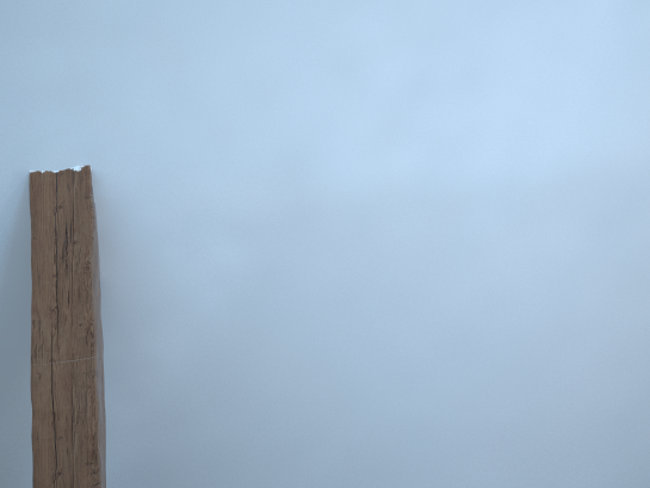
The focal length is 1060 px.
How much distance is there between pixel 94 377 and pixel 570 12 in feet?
4.83

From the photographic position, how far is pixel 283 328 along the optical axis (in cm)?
285

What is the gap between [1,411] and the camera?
286cm

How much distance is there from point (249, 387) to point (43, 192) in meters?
0.77

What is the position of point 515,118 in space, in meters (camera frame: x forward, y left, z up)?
(2.71, -0.49, 0.32)

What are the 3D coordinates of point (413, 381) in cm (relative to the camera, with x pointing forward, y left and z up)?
(295, -25, -38)

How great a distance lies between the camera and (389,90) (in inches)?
104

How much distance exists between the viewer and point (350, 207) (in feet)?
9.01

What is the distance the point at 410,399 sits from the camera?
9.74 ft

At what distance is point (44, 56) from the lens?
8.32 ft

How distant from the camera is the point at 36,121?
259 centimetres

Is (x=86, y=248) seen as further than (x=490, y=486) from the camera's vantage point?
No

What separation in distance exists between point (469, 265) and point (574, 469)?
0.75 metres

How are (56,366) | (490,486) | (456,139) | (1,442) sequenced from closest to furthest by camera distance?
1. (56,366)
2. (456,139)
3. (1,442)
4. (490,486)

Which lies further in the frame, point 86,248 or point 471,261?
point 471,261

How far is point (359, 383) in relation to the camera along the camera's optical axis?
2.94 m

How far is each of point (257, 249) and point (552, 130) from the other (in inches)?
32.6

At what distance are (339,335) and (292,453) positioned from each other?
386 millimetres

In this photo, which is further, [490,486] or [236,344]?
[490,486]

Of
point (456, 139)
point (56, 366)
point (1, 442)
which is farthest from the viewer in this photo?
point (1, 442)

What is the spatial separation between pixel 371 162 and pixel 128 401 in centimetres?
93

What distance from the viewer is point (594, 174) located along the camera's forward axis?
278cm

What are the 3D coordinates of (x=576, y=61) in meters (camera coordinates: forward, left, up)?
(2.67, -0.64, 0.46)
